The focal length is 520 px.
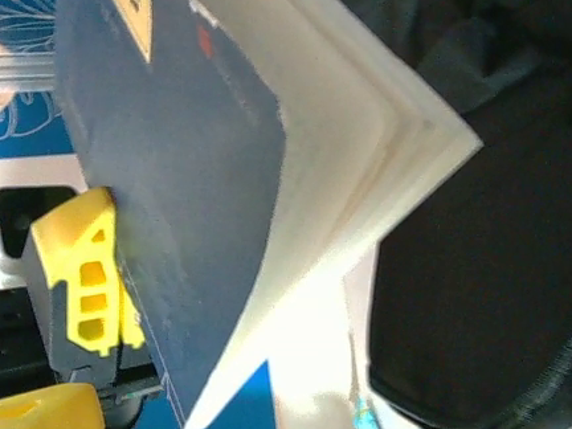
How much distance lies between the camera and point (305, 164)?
0.10m

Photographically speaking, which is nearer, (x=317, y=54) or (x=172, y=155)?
(x=317, y=54)

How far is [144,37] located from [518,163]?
18.7 centimetres

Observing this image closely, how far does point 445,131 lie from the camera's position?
0.10 m

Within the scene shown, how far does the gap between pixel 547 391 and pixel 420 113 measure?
0.550 ft

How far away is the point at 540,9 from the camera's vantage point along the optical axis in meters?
0.23

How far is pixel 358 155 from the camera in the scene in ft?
0.31

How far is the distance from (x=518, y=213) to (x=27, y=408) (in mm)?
241

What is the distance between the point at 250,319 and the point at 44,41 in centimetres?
75.7

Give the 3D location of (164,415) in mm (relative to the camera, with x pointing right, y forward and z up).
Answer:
(-176, 775, -294)

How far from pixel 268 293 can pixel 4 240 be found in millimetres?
209

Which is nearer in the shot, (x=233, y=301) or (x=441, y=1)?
(x=233, y=301)

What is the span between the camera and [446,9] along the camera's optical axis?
284 millimetres

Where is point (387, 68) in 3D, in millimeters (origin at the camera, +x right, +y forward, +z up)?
(19, 97, 27)

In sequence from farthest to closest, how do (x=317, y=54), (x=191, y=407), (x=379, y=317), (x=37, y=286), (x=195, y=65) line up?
(x=379, y=317)
(x=37, y=286)
(x=191, y=407)
(x=195, y=65)
(x=317, y=54)

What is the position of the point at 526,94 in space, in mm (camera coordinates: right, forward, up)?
(117, 244, 58)

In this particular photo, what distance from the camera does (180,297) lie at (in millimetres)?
156

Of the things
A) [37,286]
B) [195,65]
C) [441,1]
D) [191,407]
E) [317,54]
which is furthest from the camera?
[441,1]

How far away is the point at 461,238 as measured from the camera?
1.036 feet

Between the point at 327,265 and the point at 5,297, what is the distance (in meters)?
0.19

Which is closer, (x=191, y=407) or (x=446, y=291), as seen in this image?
(x=191, y=407)

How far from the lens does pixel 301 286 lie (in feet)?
0.39

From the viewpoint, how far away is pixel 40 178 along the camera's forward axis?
80.2 centimetres
